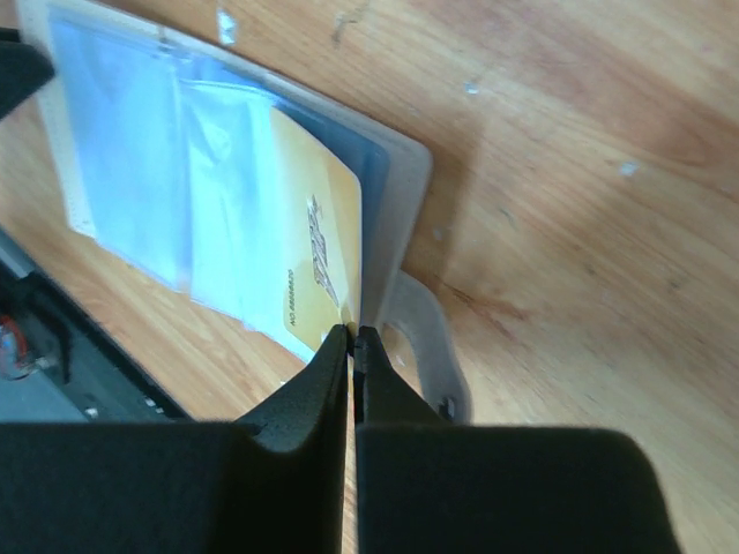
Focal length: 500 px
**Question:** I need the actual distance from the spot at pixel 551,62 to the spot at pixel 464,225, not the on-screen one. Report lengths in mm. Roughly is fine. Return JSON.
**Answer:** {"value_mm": 45}

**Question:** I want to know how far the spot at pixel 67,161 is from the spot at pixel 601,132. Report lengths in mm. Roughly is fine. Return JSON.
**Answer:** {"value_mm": 210}

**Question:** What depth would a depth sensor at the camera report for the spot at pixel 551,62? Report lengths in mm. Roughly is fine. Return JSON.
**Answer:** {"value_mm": 103}

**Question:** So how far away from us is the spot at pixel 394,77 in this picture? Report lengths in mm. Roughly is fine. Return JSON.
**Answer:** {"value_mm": 125}

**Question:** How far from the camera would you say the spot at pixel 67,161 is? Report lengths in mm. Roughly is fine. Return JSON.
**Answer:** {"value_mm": 213}

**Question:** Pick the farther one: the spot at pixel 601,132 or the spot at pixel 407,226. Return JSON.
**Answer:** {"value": "spot at pixel 407,226"}

